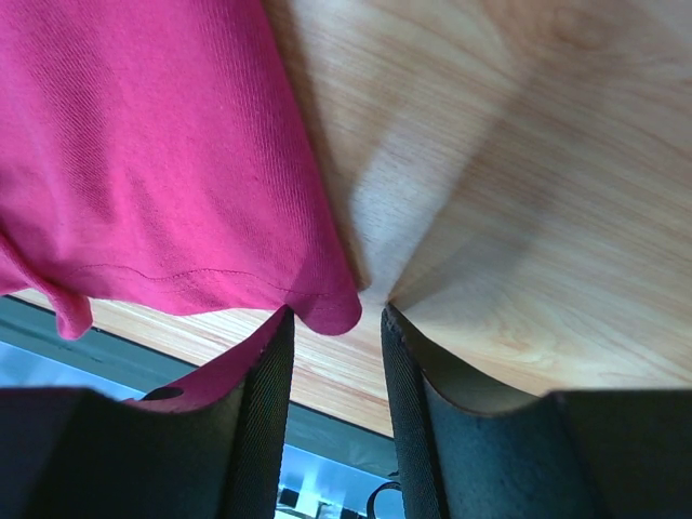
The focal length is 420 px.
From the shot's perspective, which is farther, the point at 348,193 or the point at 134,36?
the point at 348,193

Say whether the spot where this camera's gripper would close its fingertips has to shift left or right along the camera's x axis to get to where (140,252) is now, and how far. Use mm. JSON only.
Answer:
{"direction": "left", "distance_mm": 68}

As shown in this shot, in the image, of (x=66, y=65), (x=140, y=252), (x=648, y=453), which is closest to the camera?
(x=648, y=453)

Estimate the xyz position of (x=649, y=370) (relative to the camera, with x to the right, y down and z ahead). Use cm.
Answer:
(10.0, 3.7, 13.4)

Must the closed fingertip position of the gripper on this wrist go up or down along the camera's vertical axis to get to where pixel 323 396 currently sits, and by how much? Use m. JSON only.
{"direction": "down", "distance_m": 0.063}

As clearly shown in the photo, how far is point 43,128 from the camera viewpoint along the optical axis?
0.336 feet

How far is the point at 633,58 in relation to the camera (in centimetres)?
6.5

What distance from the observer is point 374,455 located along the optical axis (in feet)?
1.08

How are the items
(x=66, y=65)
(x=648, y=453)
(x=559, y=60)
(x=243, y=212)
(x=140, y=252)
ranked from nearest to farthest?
(x=648, y=453)
(x=559, y=60)
(x=66, y=65)
(x=243, y=212)
(x=140, y=252)

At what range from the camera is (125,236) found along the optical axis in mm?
139

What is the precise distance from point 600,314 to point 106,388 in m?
0.41

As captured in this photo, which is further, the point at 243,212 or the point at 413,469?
the point at 243,212

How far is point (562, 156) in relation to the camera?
81mm

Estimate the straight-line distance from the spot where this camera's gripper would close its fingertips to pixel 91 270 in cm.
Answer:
10.1

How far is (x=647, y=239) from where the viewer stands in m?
0.09

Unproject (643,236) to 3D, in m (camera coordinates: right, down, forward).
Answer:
(0.067, -0.005, 0.091)

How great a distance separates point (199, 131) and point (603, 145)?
83 millimetres

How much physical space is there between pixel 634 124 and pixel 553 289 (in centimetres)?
5.3

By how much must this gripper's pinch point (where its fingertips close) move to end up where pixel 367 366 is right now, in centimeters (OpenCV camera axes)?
(1.3, 3.0, 4.6)

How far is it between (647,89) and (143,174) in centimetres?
11.4

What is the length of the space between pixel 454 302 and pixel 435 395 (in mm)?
64

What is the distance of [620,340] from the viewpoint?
125 millimetres

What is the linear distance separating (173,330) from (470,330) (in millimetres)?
160

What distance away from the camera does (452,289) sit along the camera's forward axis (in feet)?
0.42

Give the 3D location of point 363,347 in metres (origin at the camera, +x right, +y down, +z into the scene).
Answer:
(0.010, 0.038, 0.179)

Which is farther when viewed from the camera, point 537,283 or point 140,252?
point 140,252

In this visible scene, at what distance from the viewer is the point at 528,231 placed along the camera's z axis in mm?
100
